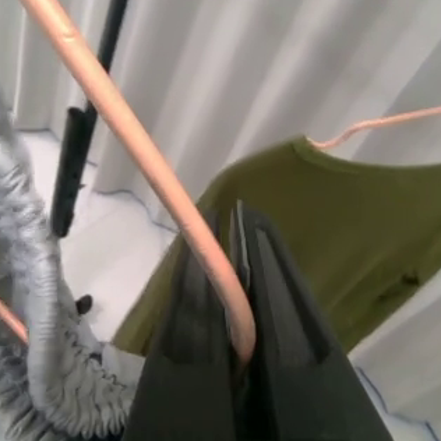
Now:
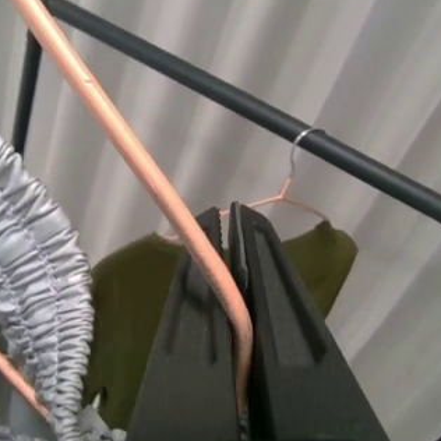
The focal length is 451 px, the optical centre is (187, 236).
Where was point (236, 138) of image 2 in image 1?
[353, 32]
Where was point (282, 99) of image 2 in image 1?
out of view
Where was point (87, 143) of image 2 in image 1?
[172, 28]
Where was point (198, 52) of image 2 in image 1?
out of view
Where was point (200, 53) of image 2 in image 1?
out of view
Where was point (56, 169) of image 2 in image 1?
[136, 58]
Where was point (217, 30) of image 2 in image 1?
out of view
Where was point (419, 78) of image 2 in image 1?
out of view
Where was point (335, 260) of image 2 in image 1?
out of view
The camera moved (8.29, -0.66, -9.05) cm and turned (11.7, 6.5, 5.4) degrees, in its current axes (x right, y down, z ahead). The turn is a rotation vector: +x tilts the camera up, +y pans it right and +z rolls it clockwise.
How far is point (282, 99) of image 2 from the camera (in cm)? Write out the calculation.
In image 1: out of view, so can't triangulate
Depth ≈ 104.5 cm
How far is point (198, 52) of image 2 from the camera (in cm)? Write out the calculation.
In image 1: out of view, so can't triangulate
Depth ≈ 107.8 cm
